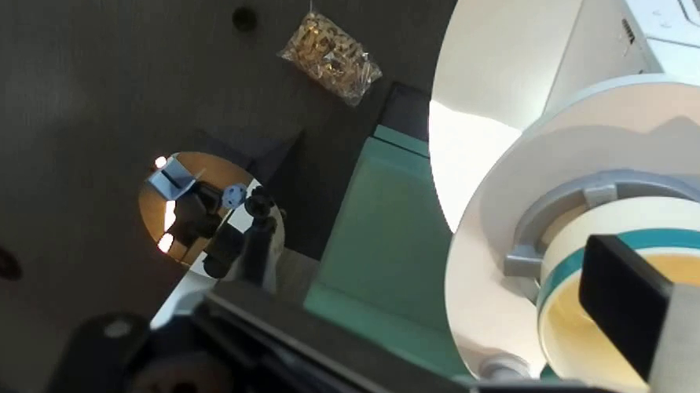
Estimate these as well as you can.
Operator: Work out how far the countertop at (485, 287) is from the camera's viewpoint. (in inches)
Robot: Approx. 16.9 inches.
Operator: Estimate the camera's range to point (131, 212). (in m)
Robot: Approx. 2.059 metres.
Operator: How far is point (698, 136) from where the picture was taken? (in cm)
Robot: Approx. 33.6 centimetres.
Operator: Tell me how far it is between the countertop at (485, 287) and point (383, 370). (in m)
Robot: Approx. 0.357 metres.
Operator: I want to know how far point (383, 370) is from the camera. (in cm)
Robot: Approx. 8.6 centimetres.
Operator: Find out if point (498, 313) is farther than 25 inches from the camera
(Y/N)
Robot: N.
